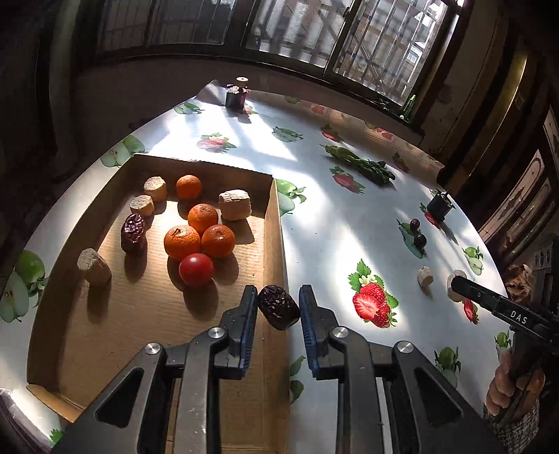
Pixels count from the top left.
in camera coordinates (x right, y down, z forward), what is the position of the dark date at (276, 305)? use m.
(-0.001, 0.039, 0.117)
